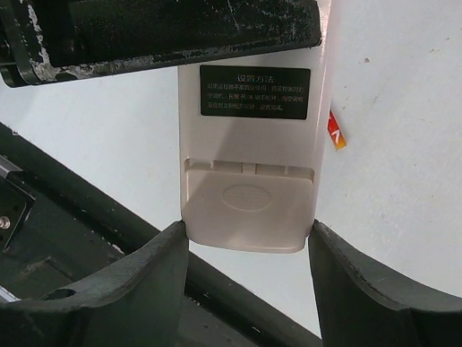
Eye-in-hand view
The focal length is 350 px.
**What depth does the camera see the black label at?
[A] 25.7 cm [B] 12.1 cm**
B

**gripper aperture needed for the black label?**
1.7 cm.

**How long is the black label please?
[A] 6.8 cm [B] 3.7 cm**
B

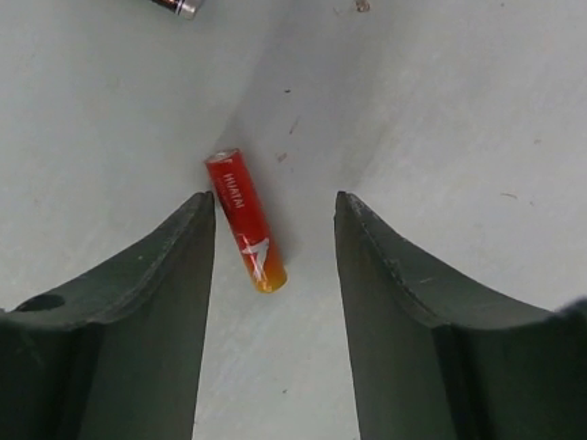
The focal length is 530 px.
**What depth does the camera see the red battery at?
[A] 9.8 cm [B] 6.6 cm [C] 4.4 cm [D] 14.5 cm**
D

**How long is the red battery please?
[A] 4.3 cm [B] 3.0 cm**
A

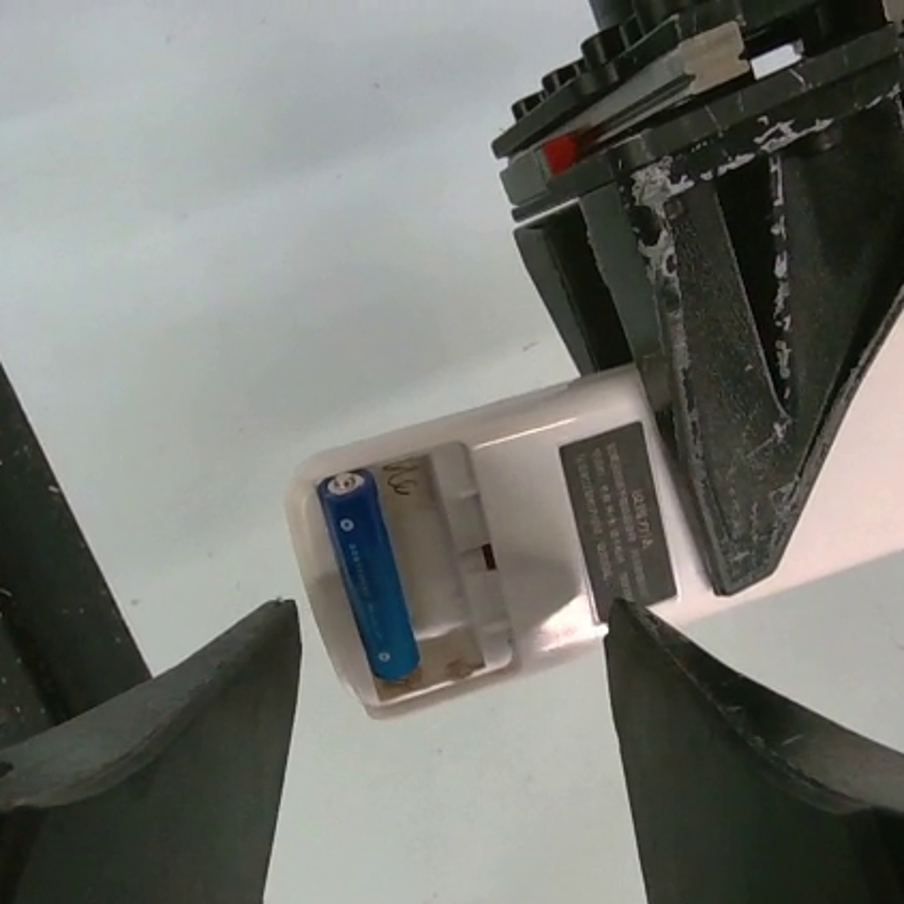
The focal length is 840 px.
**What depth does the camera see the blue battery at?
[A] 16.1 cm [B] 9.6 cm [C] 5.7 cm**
A

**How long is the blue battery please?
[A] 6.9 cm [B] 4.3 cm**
B

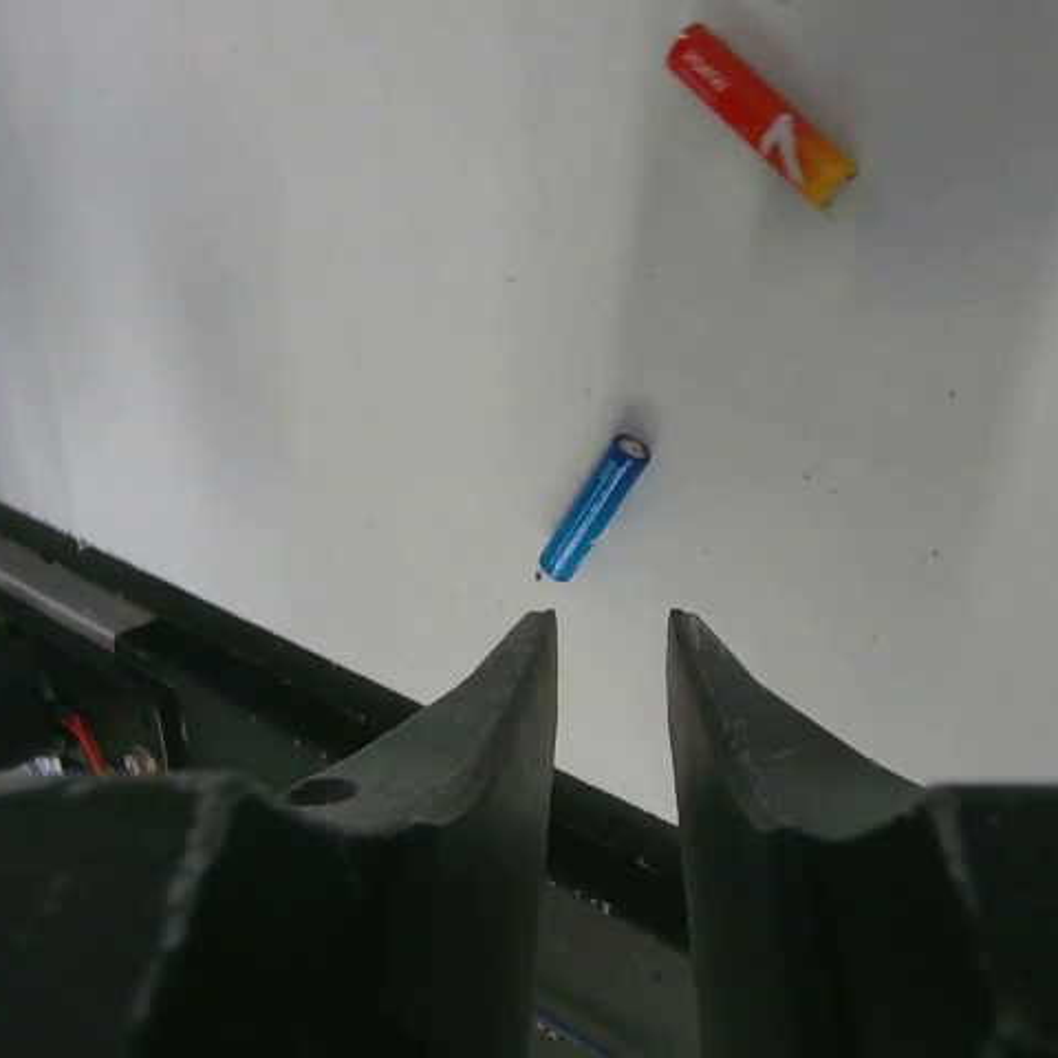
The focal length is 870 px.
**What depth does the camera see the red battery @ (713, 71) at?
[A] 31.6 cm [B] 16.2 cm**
B

